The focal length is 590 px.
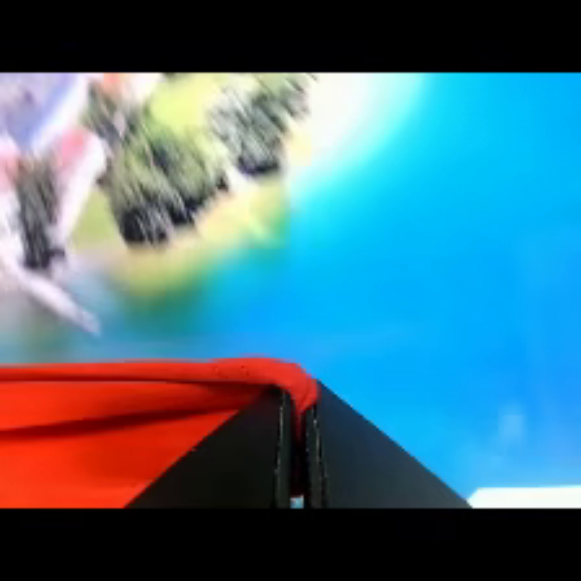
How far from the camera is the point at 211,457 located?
0.395ft

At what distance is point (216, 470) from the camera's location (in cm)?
11.5

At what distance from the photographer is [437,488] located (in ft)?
0.351

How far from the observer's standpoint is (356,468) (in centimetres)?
11.7

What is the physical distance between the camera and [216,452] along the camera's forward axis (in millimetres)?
123

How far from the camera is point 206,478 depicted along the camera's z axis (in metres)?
0.111
